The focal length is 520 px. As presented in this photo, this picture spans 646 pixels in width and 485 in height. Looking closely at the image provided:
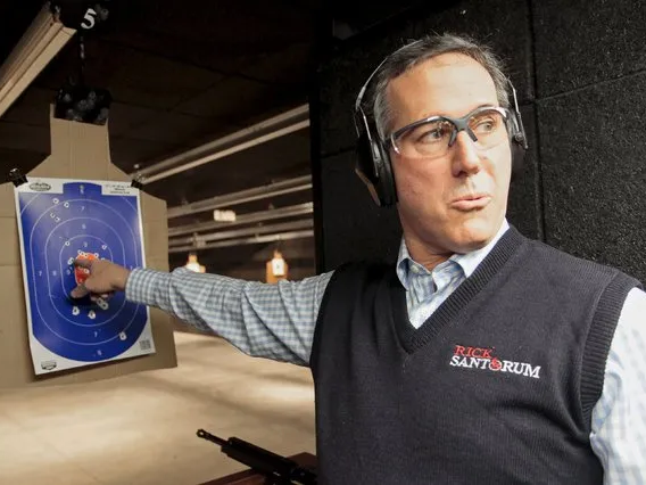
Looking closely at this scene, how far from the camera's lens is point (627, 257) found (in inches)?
35.1

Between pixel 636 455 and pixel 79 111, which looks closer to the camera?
pixel 636 455

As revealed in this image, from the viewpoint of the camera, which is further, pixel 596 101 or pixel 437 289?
pixel 596 101

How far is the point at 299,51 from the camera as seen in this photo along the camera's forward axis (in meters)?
2.22

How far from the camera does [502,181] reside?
72cm

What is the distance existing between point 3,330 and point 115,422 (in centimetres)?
290

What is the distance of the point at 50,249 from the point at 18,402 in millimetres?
3926

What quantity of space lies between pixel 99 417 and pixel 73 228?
3086 millimetres

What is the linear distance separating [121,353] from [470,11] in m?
1.13

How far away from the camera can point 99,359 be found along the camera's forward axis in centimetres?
125

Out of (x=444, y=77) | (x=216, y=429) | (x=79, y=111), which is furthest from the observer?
(x=216, y=429)

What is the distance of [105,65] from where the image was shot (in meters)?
2.30

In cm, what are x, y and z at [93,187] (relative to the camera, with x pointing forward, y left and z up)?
(129, 57, 14)

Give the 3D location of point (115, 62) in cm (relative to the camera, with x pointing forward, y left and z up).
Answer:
(228, 92, 80)

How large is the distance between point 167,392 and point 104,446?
5.08 feet

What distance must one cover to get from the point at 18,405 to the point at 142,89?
3.09m

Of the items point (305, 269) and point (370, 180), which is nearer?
point (370, 180)

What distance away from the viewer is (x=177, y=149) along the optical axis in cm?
386

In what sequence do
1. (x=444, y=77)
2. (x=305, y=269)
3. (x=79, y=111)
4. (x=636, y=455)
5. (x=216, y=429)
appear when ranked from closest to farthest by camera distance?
1. (x=636, y=455)
2. (x=444, y=77)
3. (x=79, y=111)
4. (x=216, y=429)
5. (x=305, y=269)

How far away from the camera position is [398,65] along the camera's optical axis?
2.45 ft

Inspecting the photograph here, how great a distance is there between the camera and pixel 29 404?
4260mm

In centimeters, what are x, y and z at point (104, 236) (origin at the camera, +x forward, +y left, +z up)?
(130, 55, 2)

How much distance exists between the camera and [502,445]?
606 mm
